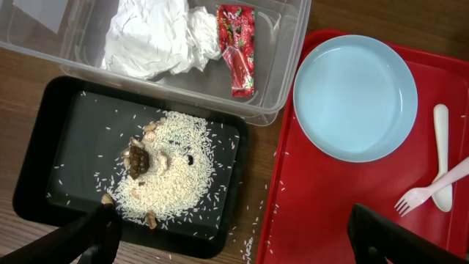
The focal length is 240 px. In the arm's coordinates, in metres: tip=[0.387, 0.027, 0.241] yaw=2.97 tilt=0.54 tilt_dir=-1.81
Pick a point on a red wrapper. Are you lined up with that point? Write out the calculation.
Red wrapper: at (235, 15)
Spot straight below the gripper: (226, 170)
Gap right in the image ≈ 0.009 m
Gap up in the image ≈ 0.222 m
Image right, in the arm's axes = (cos(yaw), sin(yaw)) = (cos(2.97), sin(2.97)) = (-0.985, 0.171)
Image up, in the arm's axes = (-sin(yaw), cos(yaw)) = (-0.171, -0.985)
Move = gap right × image right + gap up × image up = 0.009 × (-0.985, 0.171) + 0.222 × (-0.171, -0.985) = (-0.047, -0.217) m
Target = tip + move = (0.387, 0.027) + (-0.047, -0.217) = (0.340, -0.190) m
Length of the move = √((-0.047)² + (-0.217)²) = 0.222 m
Lined up (within 0.02 m)? 0.222 ≥ 0.02, so no
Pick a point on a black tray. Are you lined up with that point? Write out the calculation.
Black tray: at (72, 138)
Spot straight below the gripper: (226, 170)
Gap right in the image ≈ -0.220 m
Gap up in the image ≈ 0.044 m
Image right, in the arm's axes = (cos(yaw), sin(yaw)) = (cos(2.97), sin(2.97)) = (-0.985, 0.171)
Image up, in the arm's axes = (-sin(yaw), cos(yaw)) = (-0.171, -0.985)
Move = gap right × image right + gap up × image up = -0.220 × (-0.985, 0.171) + 0.044 × (-0.171, -0.985) = (0.209, -0.081) m
Target = tip + move = (0.387, 0.027) + (0.209, -0.081) = (0.596, -0.054) m
Length of the move = √(0.209² + (-0.081)²) = 0.224 m
Lined up (within 0.02 m)? 0.224 ≥ 0.02, so no
